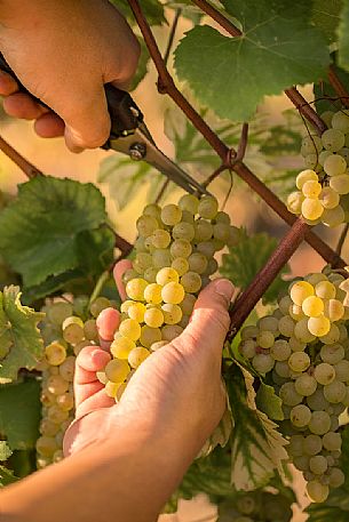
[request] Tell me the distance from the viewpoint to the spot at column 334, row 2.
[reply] 844 mm
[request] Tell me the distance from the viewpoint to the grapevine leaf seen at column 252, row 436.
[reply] 875 mm
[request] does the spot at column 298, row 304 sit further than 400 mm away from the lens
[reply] yep
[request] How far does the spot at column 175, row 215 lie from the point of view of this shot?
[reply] 884 mm
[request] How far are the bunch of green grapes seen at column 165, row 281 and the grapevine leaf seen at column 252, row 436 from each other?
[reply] 115 mm
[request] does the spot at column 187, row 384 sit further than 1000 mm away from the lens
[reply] nope
